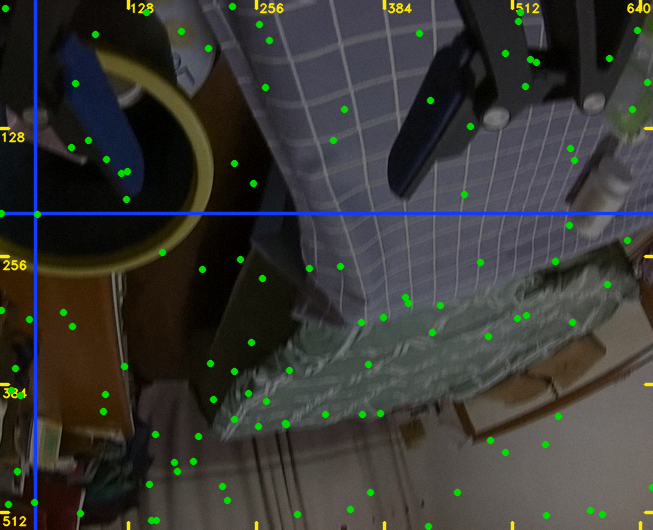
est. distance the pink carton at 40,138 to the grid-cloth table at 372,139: 0.30 meters
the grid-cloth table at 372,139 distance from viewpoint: 0.22 meters
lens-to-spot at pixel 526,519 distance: 2.16 meters
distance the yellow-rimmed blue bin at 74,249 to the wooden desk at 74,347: 0.53 meters
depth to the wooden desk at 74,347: 0.68 meters
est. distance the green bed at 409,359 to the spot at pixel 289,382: 0.47 meters
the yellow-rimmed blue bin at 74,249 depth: 0.30 meters
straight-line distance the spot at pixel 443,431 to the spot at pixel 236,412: 2.38 meters
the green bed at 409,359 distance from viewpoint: 1.36 meters
